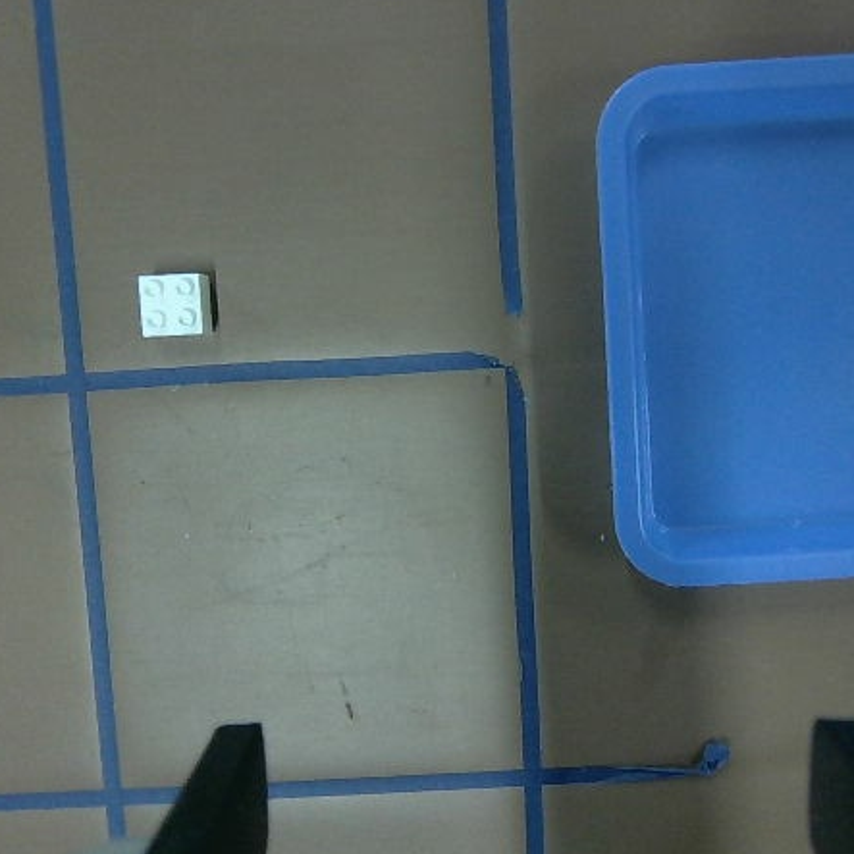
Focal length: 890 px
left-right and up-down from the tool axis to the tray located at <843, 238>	18.4 cm right, then 11.3 cm up
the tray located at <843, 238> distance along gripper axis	33.8 cm
